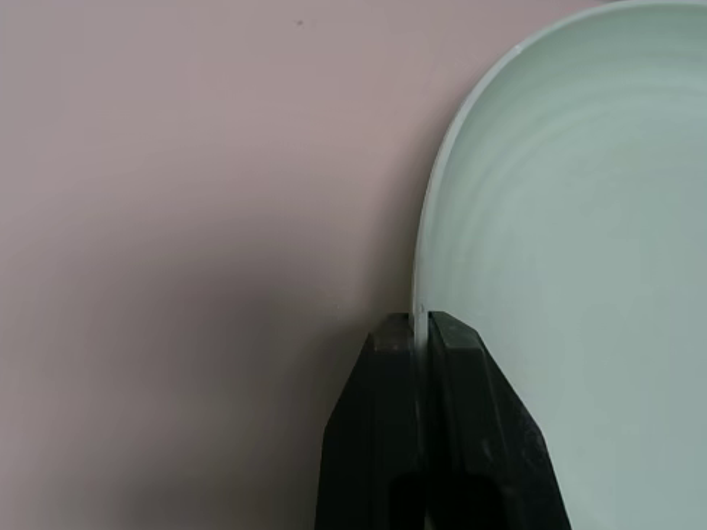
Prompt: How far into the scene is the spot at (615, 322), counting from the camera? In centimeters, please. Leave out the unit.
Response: 13.7

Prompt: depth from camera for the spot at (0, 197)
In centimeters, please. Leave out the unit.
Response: 14.2

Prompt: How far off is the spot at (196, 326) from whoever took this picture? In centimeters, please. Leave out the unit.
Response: 13.6

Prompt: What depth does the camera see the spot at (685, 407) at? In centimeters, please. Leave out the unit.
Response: 13.2

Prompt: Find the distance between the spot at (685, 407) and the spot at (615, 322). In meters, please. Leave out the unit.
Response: 0.025

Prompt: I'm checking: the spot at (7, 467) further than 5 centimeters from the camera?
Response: yes

